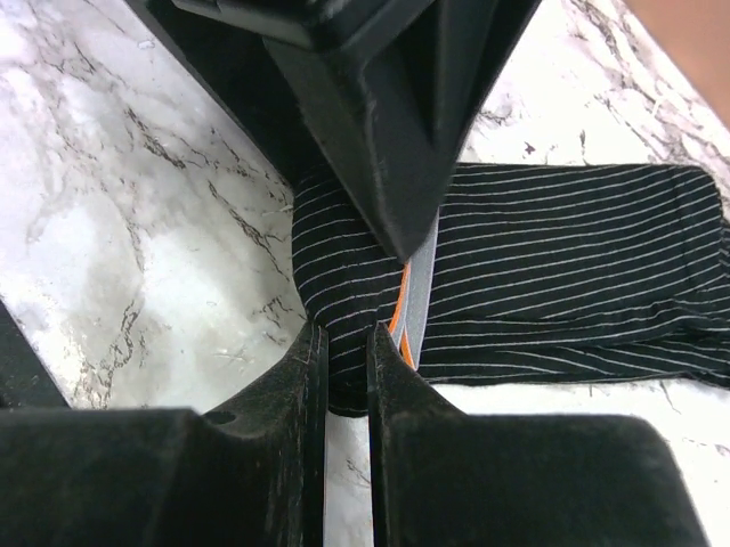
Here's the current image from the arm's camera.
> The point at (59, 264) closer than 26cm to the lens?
yes
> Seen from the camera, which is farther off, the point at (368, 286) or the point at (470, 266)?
point at (470, 266)
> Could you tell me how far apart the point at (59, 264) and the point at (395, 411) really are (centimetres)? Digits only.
13.1
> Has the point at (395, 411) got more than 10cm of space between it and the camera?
no
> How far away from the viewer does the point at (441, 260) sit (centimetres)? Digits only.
17.4
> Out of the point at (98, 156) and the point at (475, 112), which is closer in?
point at (475, 112)
